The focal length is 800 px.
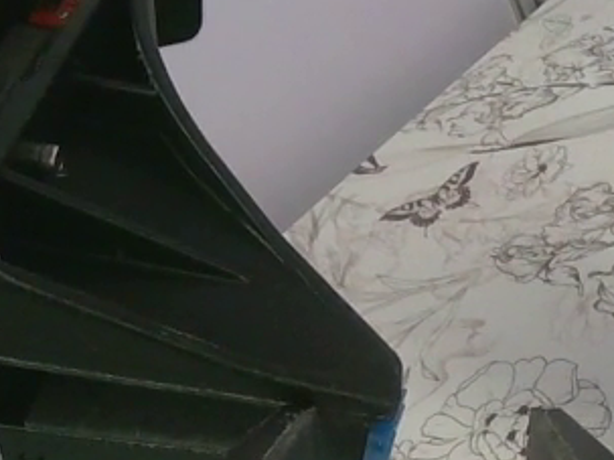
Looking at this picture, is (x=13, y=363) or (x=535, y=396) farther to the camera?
(x=535, y=396)

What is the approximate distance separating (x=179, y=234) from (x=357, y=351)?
0.043 metres

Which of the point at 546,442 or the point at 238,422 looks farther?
the point at 238,422

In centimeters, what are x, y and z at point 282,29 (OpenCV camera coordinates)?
(-2.0, -18.3, 77.3)

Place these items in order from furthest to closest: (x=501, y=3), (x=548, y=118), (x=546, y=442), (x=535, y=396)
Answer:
(x=501, y=3) → (x=548, y=118) → (x=535, y=396) → (x=546, y=442)

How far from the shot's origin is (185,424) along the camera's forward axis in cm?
16.1

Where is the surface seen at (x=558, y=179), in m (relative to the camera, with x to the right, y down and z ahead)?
(0.183, -0.038, 0.571)

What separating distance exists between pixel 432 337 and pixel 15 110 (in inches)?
14.95

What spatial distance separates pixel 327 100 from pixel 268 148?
0.254 feet

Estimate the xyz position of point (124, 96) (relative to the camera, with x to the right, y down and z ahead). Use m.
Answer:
(-0.038, -0.028, 0.184)

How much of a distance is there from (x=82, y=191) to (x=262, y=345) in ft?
0.157

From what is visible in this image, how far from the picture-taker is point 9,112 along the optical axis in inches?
6.49

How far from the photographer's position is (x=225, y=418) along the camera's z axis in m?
0.160

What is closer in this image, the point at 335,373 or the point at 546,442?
the point at 546,442

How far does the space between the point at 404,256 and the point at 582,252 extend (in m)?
0.149

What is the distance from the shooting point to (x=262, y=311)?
159 millimetres

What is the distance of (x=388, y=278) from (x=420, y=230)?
5.3cm

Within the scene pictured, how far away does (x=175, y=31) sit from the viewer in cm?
26.3

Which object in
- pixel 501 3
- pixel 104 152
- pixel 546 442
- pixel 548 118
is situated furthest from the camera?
pixel 501 3

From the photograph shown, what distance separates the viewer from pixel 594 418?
38.6cm

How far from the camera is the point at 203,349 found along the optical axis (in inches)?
5.76

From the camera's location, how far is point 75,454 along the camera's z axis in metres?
0.169

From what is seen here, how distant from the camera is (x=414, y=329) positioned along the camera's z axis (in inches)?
20.66
